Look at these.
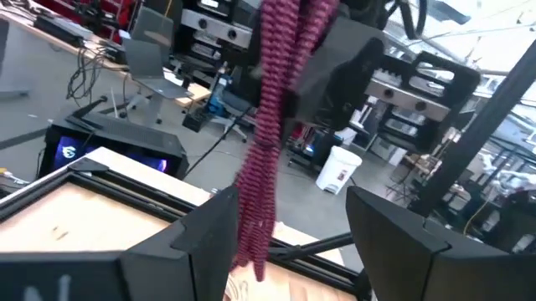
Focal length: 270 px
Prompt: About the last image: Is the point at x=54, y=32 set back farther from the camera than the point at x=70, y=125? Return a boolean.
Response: true

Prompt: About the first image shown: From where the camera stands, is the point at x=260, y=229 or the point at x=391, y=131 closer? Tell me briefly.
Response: The point at x=260, y=229, it seems.

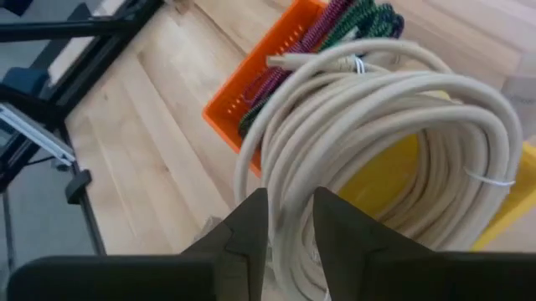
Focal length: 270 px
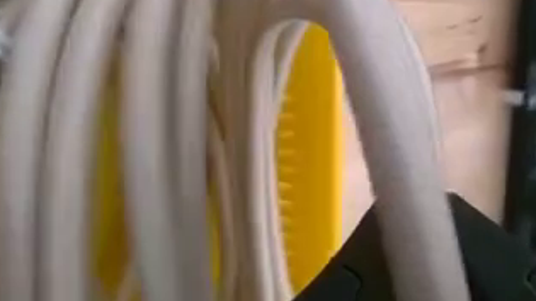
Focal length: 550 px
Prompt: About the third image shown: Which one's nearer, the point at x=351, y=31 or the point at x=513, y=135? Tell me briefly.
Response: Going with the point at x=351, y=31.

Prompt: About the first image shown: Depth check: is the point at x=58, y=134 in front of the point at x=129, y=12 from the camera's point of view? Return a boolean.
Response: true

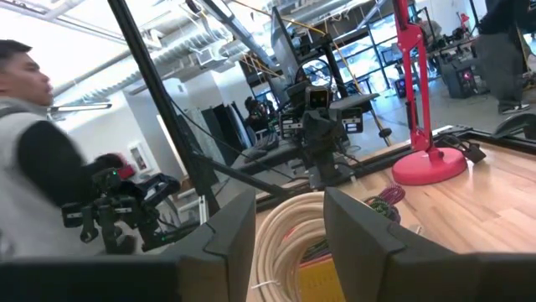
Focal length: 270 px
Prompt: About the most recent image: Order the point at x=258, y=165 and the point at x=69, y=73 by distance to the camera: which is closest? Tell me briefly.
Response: The nearer one is the point at x=258, y=165.

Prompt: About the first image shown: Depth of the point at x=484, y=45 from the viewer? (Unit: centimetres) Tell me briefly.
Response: The depth is 362.6 centimetres.

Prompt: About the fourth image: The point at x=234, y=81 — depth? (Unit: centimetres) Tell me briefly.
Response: Roughly 525.7 centimetres.

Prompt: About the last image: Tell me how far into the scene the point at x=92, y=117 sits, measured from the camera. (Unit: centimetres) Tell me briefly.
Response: Looks like 513.3 centimetres.

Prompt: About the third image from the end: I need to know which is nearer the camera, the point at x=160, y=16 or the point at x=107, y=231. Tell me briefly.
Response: The point at x=107, y=231 sits closer.

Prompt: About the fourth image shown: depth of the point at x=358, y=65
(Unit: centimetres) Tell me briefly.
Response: The camera is 486.0 centimetres from the point at x=358, y=65.

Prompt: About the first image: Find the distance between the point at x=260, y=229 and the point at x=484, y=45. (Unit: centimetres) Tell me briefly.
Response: Somewhere around 478.5 centimetres.

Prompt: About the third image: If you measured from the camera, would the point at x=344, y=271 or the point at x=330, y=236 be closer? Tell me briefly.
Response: The point at x=344, y=271, by the look of it.

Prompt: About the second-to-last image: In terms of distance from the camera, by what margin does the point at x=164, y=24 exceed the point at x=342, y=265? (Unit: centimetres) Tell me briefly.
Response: The point at x=164, y=24 is farther by 3.6 centimetres.

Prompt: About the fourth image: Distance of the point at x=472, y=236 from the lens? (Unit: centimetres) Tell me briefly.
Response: 37.3 centimetres from the camera.

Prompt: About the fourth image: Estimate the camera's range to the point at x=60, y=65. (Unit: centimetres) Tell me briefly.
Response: Roughly 420.8 centimetres from the viewpoint.

